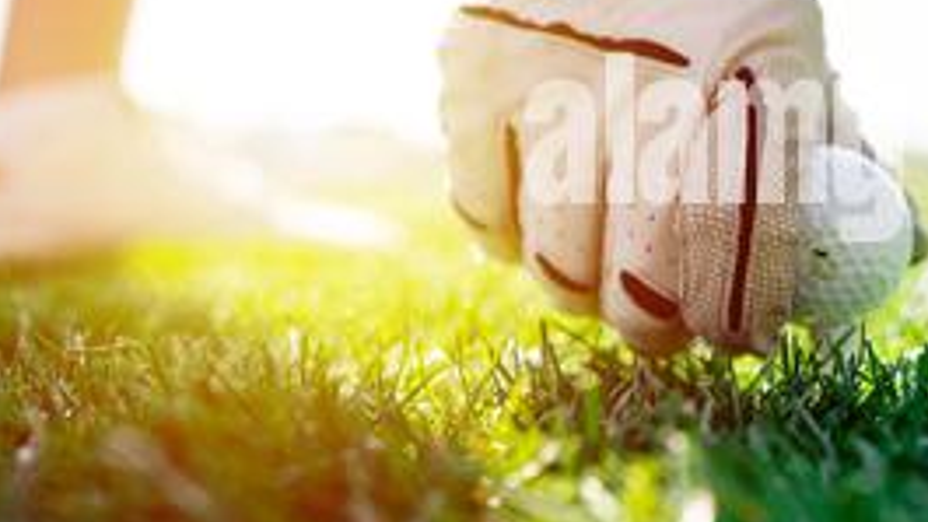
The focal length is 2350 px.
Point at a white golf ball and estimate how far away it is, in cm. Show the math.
Location: (849, 236)
Edge pixels: (842, 324), (856, 152)
Size in pixels = √((856 − 842)² + (324 − 152)²) = 173 px
Physical size ≈ 4.2 cm
Depth = focal length × physical size / size in pixels = 2350 × 4.2 / 173 = 57.1 cm
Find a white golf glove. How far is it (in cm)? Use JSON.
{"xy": [618, 36], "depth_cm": 58.6}
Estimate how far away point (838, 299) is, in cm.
58.3
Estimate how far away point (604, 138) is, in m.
0.586
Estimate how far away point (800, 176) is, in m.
0.559
